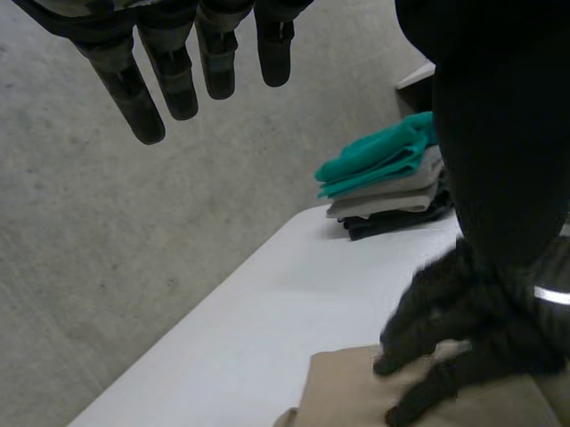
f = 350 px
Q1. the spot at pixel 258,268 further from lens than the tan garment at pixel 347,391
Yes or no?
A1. Yes

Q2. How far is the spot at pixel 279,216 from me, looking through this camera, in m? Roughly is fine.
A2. Around 0.98 m

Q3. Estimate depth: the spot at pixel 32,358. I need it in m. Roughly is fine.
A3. Around 0.54 m

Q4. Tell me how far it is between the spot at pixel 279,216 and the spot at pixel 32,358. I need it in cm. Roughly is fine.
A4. Around 62 cm

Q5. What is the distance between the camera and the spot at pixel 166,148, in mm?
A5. Around 759 mm

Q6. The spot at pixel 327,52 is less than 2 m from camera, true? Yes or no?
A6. Yes

